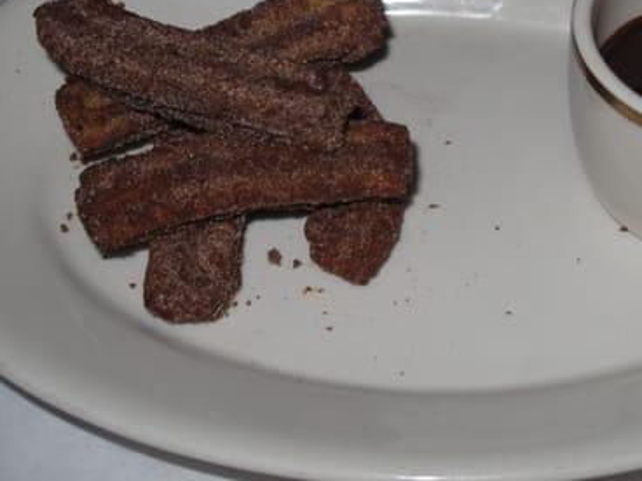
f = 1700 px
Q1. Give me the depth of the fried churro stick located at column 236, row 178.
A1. Around 38.3 cm.

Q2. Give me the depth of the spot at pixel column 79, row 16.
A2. Around 39.9 cm.

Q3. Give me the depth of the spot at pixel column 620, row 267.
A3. Around 39.7 cm.

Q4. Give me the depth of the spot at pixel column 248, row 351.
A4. Around 38.0 cm.

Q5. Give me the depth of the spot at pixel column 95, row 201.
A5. Around 38.3 cm.

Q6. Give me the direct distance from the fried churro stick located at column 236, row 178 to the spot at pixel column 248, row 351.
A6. Around 3.9 cm.

